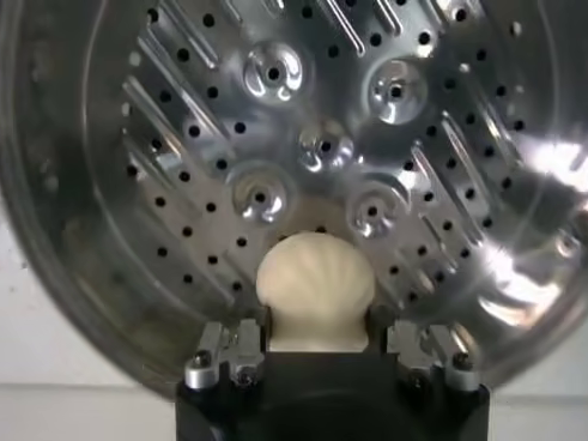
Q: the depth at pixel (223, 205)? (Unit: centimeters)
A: 25.0 centimeters
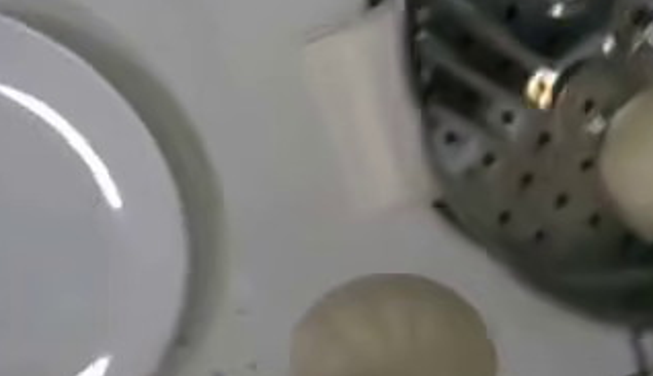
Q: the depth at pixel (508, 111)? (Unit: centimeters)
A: 36.0 centimeters
